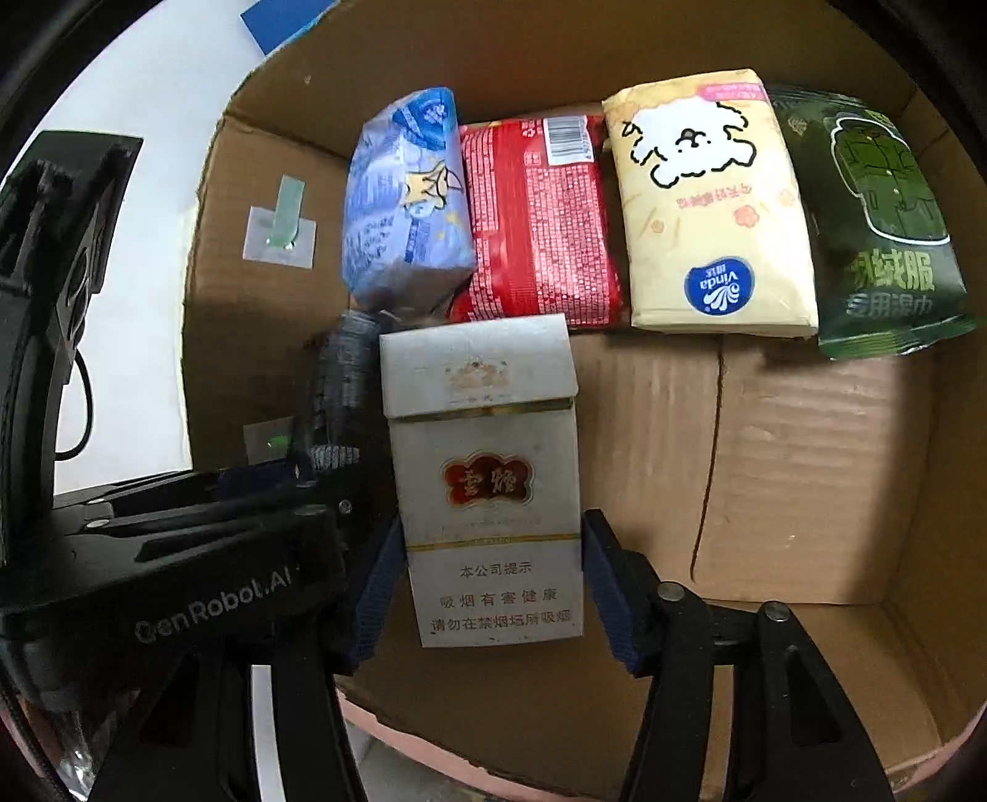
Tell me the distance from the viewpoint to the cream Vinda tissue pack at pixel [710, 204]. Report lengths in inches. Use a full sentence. The z-distance from the camera to the cream Vinda tissue pack at pixel [710, 204] is 3 inches.
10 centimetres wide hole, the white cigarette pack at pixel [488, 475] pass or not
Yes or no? yes
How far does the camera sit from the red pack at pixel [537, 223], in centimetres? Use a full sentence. From the lens, the red pack at pixel [537, 223] is about 12 centimetres away.
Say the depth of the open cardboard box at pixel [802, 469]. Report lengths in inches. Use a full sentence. In this image, the depth of the open cardboard box at pixel [802, 469] is roughly 5 inches.
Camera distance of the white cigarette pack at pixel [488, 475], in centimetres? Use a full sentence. The camera sees the white cigarette pack at pixel [488, 475] at a depth of 11 centimetres.
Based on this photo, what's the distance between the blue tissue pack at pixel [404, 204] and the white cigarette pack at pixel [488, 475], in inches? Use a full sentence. A straight line from the blue tissue pack at pixel [404, 204] to the white cigarette pack at pixel [488, 475] would be 4 inches long.
